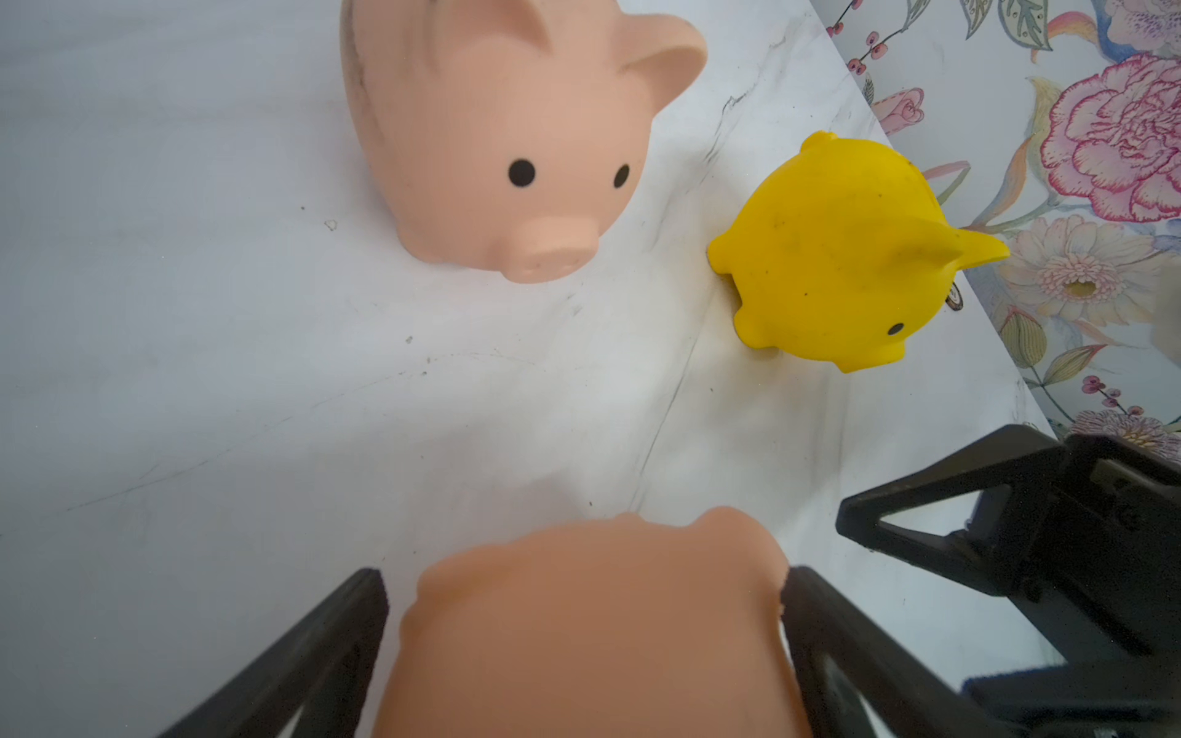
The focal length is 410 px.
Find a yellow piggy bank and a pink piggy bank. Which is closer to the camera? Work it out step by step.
Yellow piggy bank: at (843, 252), depth ≈ 19.3 cm
Pink piggy bank: at (506, 98), depth ≈ 10.6 cm
Depths: 10.6 < 19.3
Closer: pink piggy bank
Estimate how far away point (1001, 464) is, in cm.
15.0
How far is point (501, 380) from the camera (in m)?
0.175
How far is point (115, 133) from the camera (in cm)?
13.7
